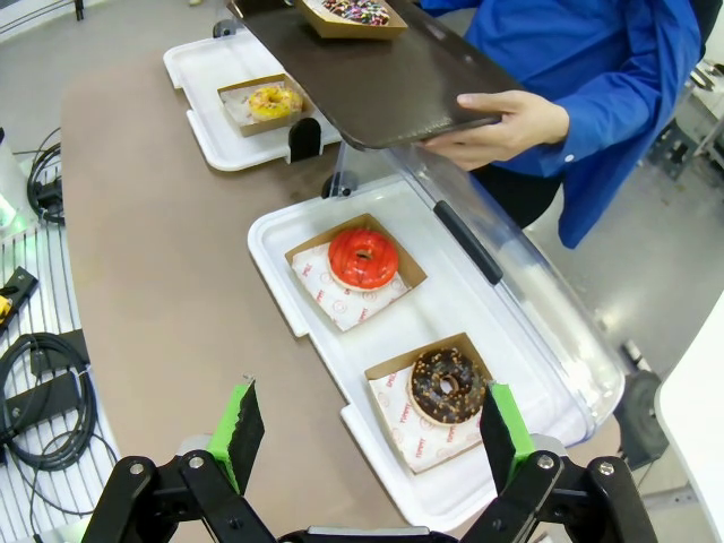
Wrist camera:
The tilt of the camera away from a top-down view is 33 deg.
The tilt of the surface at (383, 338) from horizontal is 1 deg.
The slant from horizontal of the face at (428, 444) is 9 deg.
